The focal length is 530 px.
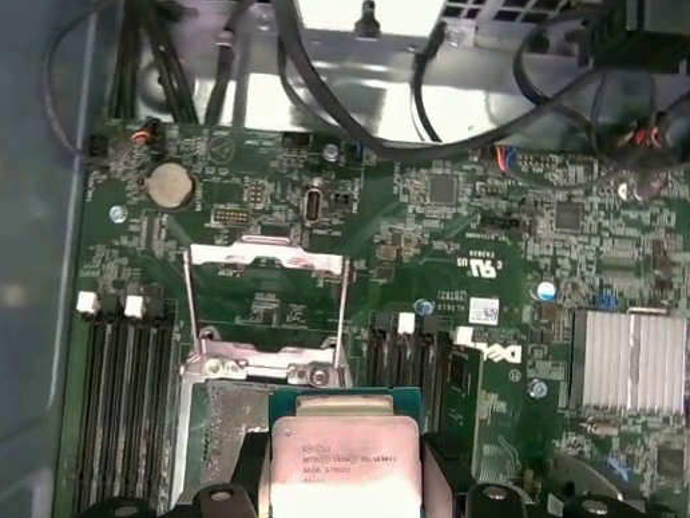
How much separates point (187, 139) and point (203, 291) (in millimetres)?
70

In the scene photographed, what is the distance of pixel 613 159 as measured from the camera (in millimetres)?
237

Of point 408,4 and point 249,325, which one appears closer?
point 408,4

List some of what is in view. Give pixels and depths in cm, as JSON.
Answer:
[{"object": "cpu cover", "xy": [266, 249], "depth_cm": 23.8}]

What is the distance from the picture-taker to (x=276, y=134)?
0.793 feet

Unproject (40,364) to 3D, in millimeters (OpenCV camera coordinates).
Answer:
(-127, 44, 214)

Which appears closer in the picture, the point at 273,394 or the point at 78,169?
the point at 273,394

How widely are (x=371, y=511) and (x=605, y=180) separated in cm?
17.9

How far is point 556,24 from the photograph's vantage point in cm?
25.5

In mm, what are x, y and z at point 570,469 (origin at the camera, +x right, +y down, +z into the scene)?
(85, 79, 205)

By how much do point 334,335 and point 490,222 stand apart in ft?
0.282

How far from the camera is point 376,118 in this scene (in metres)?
0.257

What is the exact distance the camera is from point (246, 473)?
12.6 cm

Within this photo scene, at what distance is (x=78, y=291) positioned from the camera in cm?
23.3

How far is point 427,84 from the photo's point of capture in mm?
259

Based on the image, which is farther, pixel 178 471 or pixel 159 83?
pixel 159 83

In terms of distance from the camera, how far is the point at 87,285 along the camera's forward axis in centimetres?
23.4

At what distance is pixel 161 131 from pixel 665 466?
26.9 centimetres
